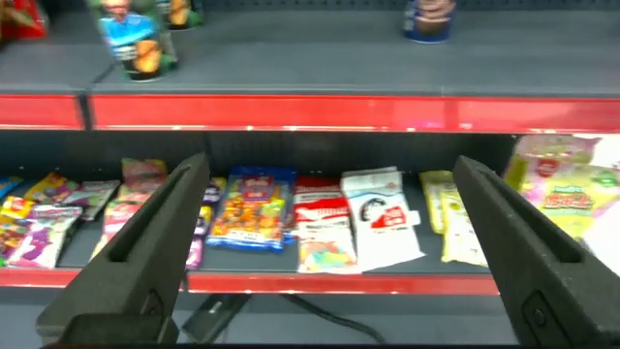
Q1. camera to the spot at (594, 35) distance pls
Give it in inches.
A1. 18.6 inches.

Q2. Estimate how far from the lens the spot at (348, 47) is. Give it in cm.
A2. 44.3 centimeters.

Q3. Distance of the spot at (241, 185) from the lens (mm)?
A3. 756 millimeters.

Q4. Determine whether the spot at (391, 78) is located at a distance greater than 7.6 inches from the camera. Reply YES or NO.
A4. YES.

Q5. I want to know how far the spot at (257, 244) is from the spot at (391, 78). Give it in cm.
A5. 43.0 centimeters.

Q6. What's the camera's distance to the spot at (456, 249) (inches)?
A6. 26.0 inches.

